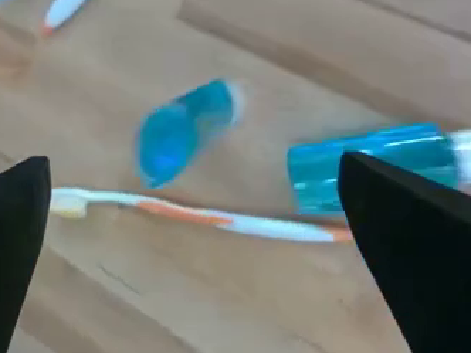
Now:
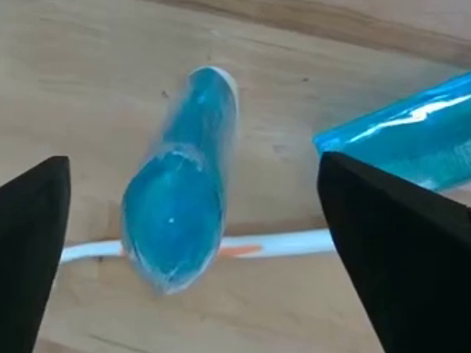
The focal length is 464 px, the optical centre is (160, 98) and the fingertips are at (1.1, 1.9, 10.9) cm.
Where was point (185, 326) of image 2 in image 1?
[168, 275]
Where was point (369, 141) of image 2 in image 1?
[323, 162]
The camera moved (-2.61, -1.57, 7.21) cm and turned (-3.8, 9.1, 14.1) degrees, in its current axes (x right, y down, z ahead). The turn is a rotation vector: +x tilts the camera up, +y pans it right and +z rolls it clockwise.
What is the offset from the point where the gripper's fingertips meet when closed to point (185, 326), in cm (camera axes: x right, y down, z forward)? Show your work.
Same point in image 1: (168, 275)
Lens distortion: small
With the camera's turn undone = (168, 275) rotated by (3.8, -9.1, -14.1) degrees = (134, 243)
Shift in y = 243 - 326 = -83 px
Pixels from centre = 243 - 98 = 145 px
Depth = (focal length × move down - pixels from centre × move ahead) / shift = (464 × (-1.57) - 145 × 7.21) / (-83) = (-728.48 - 1045.45) / (-83) = -1773.93 / (-83) = 21.4 cm
Right of the camera = (x - centre x) × depth / focal length = (185 - 160) × 21.4 / 464 = 1.2 cm
Down from the camera = (y - centre y) × depth / focal length = (326 - 98) × 21.4 / 464 = 10.5 cm
Offset = (right, down, depth) - fingertips = (1.2, 10.5, 21.4) - (1.1, 1.9, 10.9) = (0.1, 8.6, 10.5) cm
Between the fingers? no
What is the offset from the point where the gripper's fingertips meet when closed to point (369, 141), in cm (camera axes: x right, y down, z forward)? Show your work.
Same point in image 1: (323, 162)
Lens distortion: small
With the camera's turn undone = (323, 162) rotated by (3.8, -9.1, -14.1) degrees = (250, 98)
Shift in x = 250 - 369 = -119 px
Pixels from centre = 250 - 160 = 90 px
Depth = (focal length × move right - pixels from centre × move ahead) / shift = (464 × (-2.61) - 90 × 7.21) / (-119) = (-1211.04 - 648.9) / (-119) = -1859.94 / (-119) = 15.6 cm
Right of the camera = (x - centre x) × depth / focal length = (369 - 160) × 15.6 / 464 = 7.0 cm
Down from the camera = (y - centre y) × depth / focal length = (141 - 98) × 15.6 / 464 = 1.4 cm
Offset = (right, down, depth) - fingertips = (7.0, 1.4, 15.6) - (1.1, 1.9, 10.9) = (5.9, -0.5, 4.7) cm
Between the fingers? no
